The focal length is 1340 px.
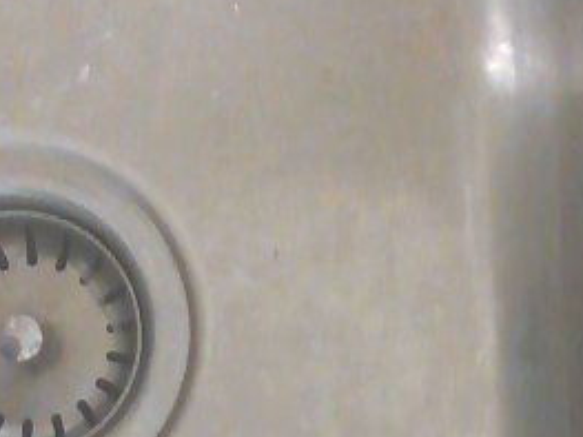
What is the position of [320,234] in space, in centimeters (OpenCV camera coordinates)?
(0.8, 0.4, 37.3)

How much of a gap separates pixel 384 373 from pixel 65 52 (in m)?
0.125

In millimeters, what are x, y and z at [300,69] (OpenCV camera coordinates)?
(3, -41, 380)

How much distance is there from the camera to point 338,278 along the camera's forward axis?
0.371 metres

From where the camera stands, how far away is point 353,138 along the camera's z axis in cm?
37.7

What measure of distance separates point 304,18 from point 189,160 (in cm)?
5.1

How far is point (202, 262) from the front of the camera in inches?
14.62

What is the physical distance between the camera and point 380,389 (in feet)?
1.201

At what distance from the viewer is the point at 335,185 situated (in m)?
0.375

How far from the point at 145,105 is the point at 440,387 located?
113 millimetres

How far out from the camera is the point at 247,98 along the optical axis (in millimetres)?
379

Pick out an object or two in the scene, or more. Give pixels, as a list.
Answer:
- drain [21,333]

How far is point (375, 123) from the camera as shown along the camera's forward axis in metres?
0.378

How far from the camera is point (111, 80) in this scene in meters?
0.379
